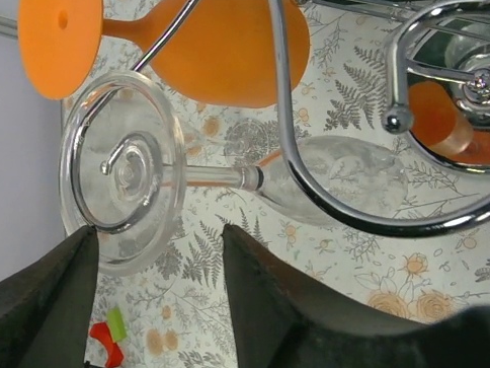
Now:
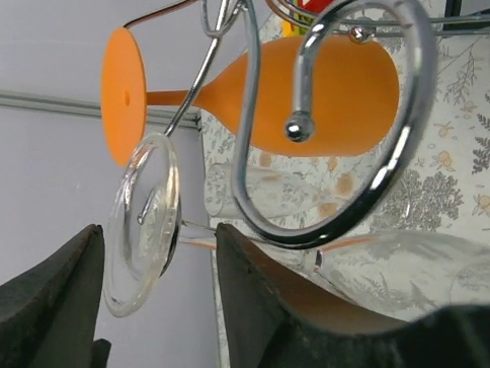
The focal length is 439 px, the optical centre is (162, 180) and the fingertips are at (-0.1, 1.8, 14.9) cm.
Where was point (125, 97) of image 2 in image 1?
[59, 18]
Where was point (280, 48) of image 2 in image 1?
out of view
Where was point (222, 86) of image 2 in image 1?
[158, 20]
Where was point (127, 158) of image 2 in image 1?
[63, 94]
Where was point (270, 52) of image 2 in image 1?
out of view
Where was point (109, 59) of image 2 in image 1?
out of view
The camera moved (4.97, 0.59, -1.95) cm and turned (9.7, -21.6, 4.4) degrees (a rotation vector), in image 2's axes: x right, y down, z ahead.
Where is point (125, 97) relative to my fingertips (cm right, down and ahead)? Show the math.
Match in image 1: (59, 18)
Lens distortion: small
Without the rotation = (59, 18) rotated by (-9.7, 21.6, -4.4) degrees = (219, 103)
Shift in x = 219 - 125 = 94 px
Pixels from centre = 219 - 162 = 57 px
Depth = (focal length × move right - pixels from centre × move ahead) / shift = (439 × 4.97 - 57 × (-1.95)) / 94 = (2181.83 - (-111.15)) / 94 = 2292.98 / 94 = 24.4 cm
Right of the camera = (x - centre x) × depth / focal length = (125 - 162) × 24.4 / 439 = -2.1 cm
Down from the camera = (y - centre y) × depth / focal length = (97 - 180) × 24.4 / 439 = -4.6 cm
Offset = (right, down, depth) - fingertips = (-2.1, -4.6, 24.4) - (-0.1, 1.8, 14.9) = (-2.0, -6.4, 9.5) cm
Would the fingertips close on that exact spot? no
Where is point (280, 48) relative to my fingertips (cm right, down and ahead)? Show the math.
Match in image 1: out of view, so can't triangulate
Depth ≈ 26.3 cm
Right of the camera = (x - centre x) × depth / focal length = (280 - 162) × 26.3 / 439 = 7.1 cm
Down from the camera = (y - centre y) × depth / focal length = (48 - 180) × 26.3 / 439 = -7.9 cm
Offset = (right, down, depth) - fingertips = (7.1, -7.9, 26.3) - (-0.1, 1.8, 14.9) = (7.2, -9.7, 11.4) cm
Would the fingertips close on that exact spot? no
